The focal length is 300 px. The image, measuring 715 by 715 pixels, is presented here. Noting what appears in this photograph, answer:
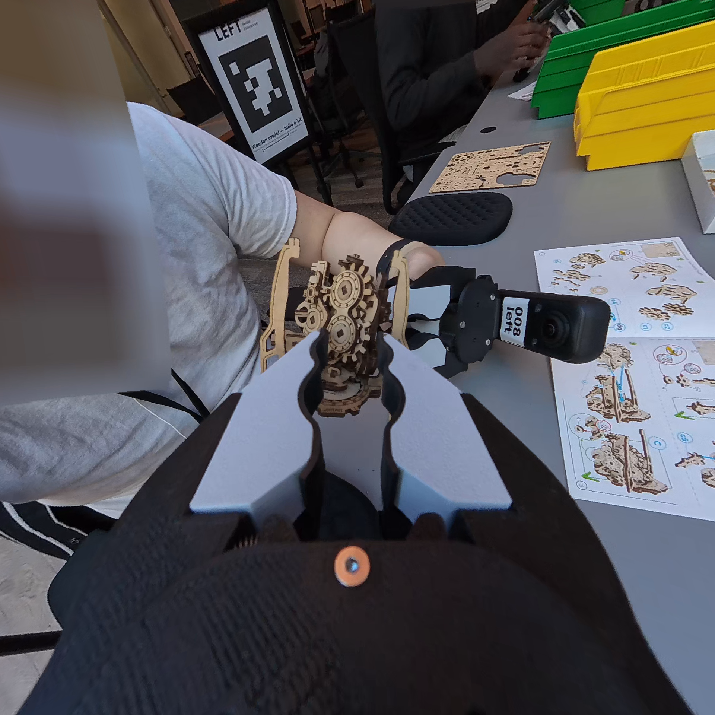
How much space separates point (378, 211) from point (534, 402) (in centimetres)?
224.3

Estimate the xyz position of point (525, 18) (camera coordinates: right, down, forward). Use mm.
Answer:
(462, -933, 826)

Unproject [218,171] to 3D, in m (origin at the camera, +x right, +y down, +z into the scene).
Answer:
(-0.163, -0.218, 0.353)

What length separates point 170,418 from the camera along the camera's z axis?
0.343m

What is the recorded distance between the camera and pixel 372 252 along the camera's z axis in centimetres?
39.4

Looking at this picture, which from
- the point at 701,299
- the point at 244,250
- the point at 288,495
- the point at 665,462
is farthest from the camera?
the point at 244,250

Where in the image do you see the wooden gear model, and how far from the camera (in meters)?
(344, 329), 0.147 meters

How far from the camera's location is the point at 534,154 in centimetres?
54.5

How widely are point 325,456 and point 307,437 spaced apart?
225 mm

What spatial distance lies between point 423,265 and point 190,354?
0.288 meters

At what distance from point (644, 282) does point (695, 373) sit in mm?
111

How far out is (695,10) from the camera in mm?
587

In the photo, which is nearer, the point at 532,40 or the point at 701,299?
the point at 701,299

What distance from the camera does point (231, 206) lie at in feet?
1.227

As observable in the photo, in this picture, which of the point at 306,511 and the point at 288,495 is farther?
the point at 306,511

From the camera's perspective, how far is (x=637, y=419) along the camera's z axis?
232 mm

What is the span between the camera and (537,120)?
66.7 centimetres

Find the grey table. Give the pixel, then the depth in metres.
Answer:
(561, 201), 0.439 metres

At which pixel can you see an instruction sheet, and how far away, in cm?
(635,367), 25.6 cm

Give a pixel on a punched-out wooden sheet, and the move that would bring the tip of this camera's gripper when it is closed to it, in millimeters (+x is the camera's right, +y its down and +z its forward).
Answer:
[491, 166], offset (254, -346, 411)

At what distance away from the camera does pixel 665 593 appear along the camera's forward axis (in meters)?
0.173
